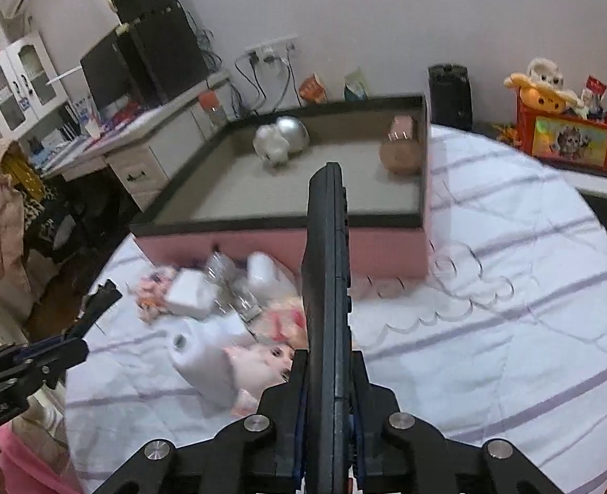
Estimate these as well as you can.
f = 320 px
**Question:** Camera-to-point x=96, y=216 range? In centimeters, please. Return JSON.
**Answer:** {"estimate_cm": 148.2}

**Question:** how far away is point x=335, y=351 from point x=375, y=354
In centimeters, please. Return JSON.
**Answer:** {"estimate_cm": 13.0}

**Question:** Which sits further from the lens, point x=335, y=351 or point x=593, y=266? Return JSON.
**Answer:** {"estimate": "point x=593, y=266"}

